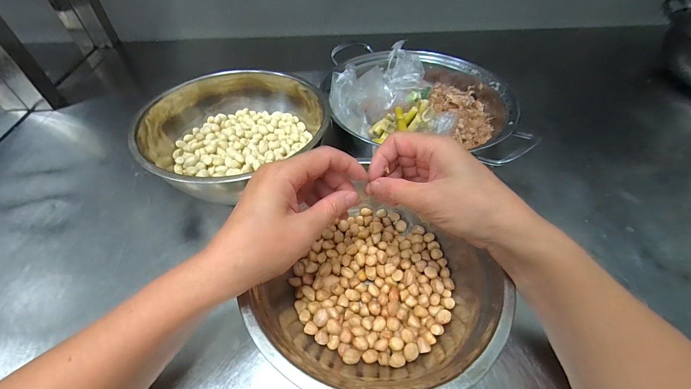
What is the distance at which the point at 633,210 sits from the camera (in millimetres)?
385

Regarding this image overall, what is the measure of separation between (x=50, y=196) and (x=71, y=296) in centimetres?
16.6

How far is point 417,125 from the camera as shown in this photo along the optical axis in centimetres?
43.0

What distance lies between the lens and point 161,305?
0.181 meters

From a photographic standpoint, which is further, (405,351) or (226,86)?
(226,86)

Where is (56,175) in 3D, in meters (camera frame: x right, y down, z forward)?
(-0.405, -0.027, 0.408)

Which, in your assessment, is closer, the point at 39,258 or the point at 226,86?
the point at 39,258

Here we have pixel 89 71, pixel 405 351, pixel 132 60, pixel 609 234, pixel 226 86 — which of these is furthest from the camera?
pixel 132 60

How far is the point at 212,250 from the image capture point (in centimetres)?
19.2

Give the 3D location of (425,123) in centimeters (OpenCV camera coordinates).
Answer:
(11.5, -10.2, 42.1)

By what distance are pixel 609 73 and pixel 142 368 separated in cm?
103.1

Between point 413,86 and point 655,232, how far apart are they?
1.228 ft

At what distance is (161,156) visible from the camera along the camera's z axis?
377 millimetres

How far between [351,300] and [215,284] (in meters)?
0.140

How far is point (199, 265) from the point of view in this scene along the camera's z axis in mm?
189

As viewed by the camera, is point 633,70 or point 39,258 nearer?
point 39,258

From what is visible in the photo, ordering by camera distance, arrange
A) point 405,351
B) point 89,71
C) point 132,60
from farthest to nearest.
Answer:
1. point 132,60
2. point 89,71
3. point 405,351

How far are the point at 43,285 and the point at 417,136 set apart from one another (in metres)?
0.399

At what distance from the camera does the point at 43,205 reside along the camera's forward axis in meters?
0.371

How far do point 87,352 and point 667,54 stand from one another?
1.031 meters

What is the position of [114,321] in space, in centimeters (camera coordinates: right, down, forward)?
(-14.3, 7.9, 18.1)

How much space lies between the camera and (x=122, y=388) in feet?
0.613

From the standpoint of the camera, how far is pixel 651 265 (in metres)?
0.324
